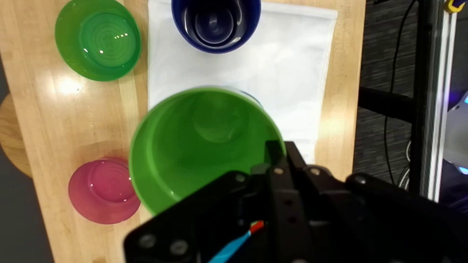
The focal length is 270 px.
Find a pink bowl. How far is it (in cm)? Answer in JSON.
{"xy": [104, 200], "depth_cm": 50.3}
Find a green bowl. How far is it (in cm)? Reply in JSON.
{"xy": [98, 38], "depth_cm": 42.9}
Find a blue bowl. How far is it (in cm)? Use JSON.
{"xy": [216, 23], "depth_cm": 41.4}
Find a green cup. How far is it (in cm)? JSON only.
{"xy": [203, 132], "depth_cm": 26.1}
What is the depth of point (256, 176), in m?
0.13
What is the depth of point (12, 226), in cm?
112.7
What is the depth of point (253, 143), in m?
0.23
